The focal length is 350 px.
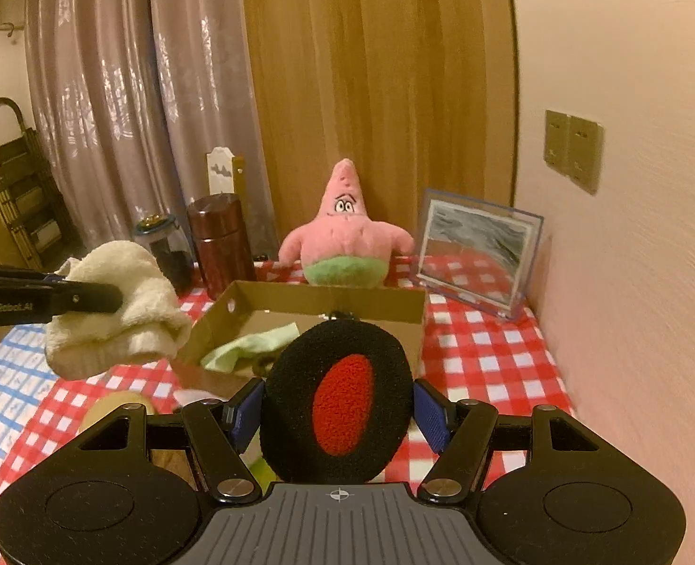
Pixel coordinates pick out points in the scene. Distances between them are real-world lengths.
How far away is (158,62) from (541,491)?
1.892 metres

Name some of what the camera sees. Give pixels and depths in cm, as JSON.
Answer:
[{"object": "brown canister", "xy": [222, 239], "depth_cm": 62.4}, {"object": "pale green cloth", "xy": [249, 344], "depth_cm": 51.2}, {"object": "pink star plush", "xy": [344, 233], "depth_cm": 59.7}, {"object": "red checked tablecloth", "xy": [477, 347], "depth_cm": 50.4}]

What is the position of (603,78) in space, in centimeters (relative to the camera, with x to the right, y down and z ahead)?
(29.2, -23.7, 27.4)

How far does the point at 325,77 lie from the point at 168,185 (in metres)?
1.328

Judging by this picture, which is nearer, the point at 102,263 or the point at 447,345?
the point at 102,263

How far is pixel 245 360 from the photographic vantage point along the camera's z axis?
1.697 ft

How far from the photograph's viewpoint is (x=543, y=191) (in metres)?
0.514

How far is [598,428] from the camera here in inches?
12.43

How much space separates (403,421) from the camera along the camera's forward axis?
0.426 feet

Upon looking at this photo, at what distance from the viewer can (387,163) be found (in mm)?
664

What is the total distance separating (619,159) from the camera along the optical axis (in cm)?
28.3

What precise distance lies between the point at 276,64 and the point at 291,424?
661 mm

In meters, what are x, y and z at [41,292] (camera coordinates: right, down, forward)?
(-0.158, 0.003, 0.133)

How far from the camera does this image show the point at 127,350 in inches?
7.84

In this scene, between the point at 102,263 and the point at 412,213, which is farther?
the point at 412,213

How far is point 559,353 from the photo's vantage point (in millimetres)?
454

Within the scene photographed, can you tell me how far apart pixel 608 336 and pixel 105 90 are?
216.2 centimetres

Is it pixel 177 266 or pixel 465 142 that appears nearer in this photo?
pixel 465 142
